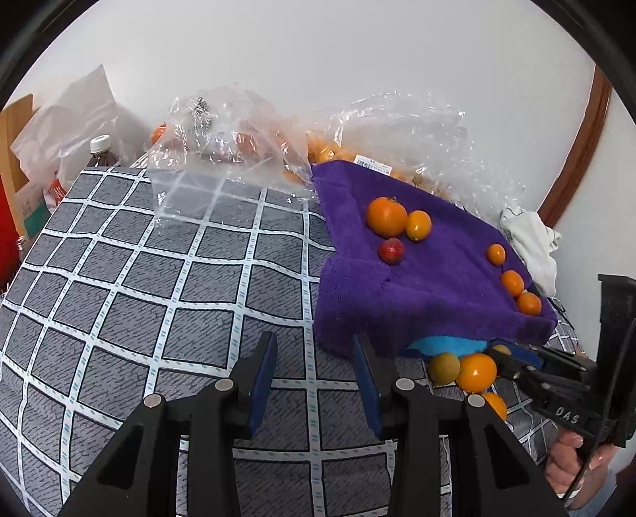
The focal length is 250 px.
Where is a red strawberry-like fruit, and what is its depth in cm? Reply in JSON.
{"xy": [392, 250], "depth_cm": 20.2}
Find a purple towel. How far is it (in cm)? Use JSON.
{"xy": [449, 266], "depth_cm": 25.1}
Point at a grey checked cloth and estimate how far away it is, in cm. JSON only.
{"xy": [115, 309], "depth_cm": 10.8}
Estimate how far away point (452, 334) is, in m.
0.171
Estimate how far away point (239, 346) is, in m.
0.123
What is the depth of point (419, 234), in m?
0.247
